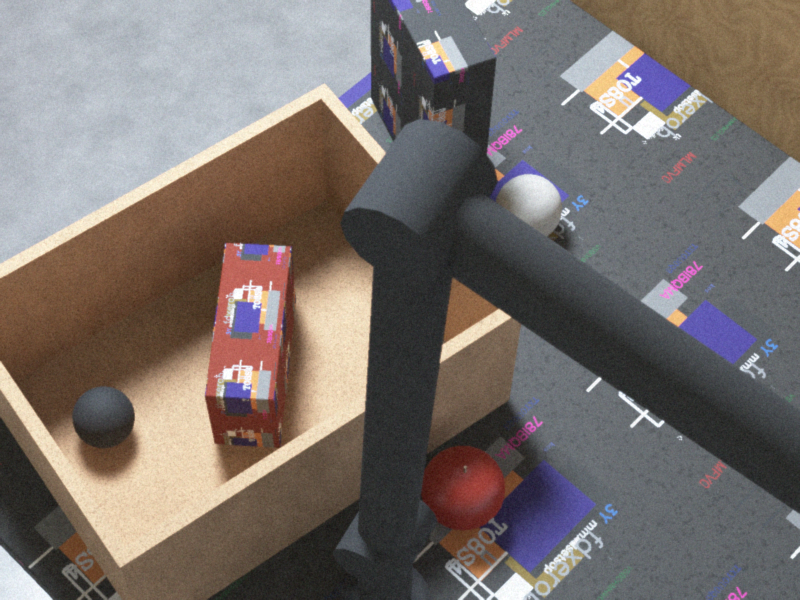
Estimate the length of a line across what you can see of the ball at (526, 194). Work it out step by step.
Real size ~ 6.2 cm
Opposite edges: (508, 182), (560, 217)
Size in the image = sqrt((560 - 508)**2 + (217 - 182)**2) = 63 px
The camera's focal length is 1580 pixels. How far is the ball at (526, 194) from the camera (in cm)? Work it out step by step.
Depth = focal length * real size / size in the image = 1580 * 6.2 / 63 = 155.5 cm
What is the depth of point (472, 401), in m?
1.441
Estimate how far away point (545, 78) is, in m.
1.696
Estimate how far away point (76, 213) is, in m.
2.606
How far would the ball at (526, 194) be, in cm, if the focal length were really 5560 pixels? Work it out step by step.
Depth = focal length * real size / size in the image = 5560 * 6.2 / 63 = 547.2 cm
